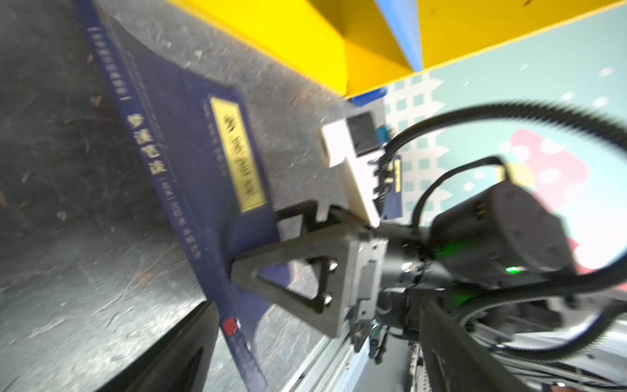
The spot at pixel column 333, row 282 and the spot at pixel column 422, row 175: how much farther off is the second one? Tell me briefly.
Roughly 20.6 inches farther from the camera.
Estimate the distance between the camera and the spot at pixel column 467, row 218. Tell me briefly.
6.1 inches.
I want to know how far the spot at pixel column 374, row 369 is from the camera. Tell me briefly.
Approximately 17.8 inches.
What's the distance from my viewpoint to the spot at pixel column 455, row 343? Tell me briefly.
Approximately 2.8 inches.
Relative to the camera, is the spot at pixel column 336, row 80 farther off than the spot at pixel column 418, row 237? (yes/no)
Yes.
Between the spot at pixel column 422, row 175 and the spot at pixel column 418, row 237, what's the distance? Tell me briefly.
Roughly 21.1 inches.
how far apart the spot at pixel column 374, row 369 and the spot at pixel column 455, row 343
Tell me briefly.
About 19.3 inches, straight-line.
